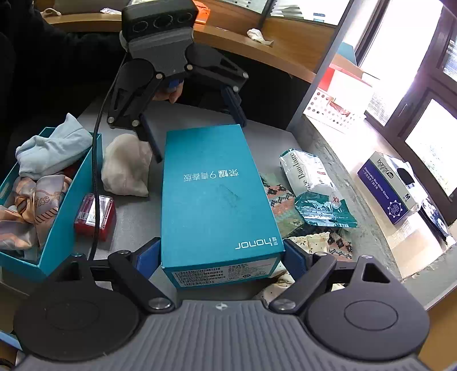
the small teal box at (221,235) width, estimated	77mm.
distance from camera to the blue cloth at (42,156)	136mm.
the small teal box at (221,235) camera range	135mm.
